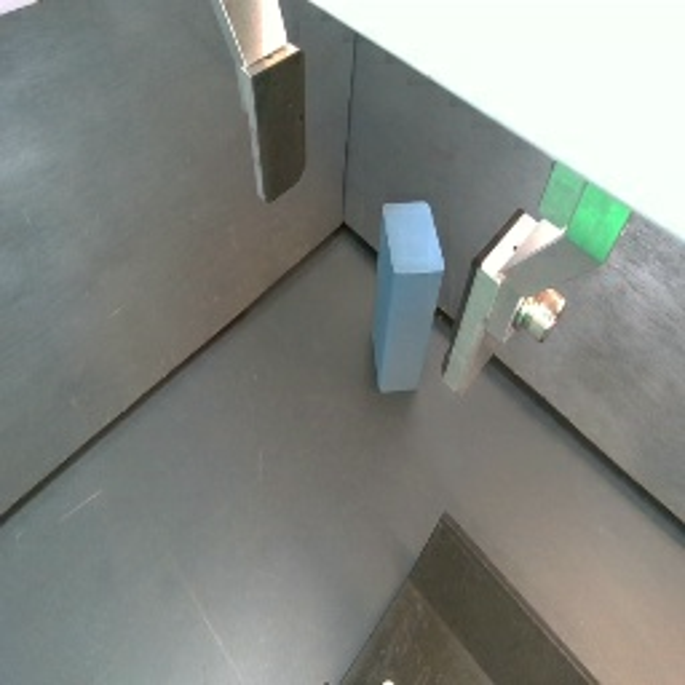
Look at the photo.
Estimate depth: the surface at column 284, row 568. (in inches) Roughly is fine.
Maybe 11 inches.
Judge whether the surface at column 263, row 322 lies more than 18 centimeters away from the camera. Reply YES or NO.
YES
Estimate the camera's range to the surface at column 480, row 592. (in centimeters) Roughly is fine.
About 24 centimeters.
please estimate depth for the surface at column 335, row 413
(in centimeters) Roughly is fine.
32 centimeters or so.
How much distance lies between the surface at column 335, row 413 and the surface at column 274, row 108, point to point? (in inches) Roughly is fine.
They're about 9 inches apart.
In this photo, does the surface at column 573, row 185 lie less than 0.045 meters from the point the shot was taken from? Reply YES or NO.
NO
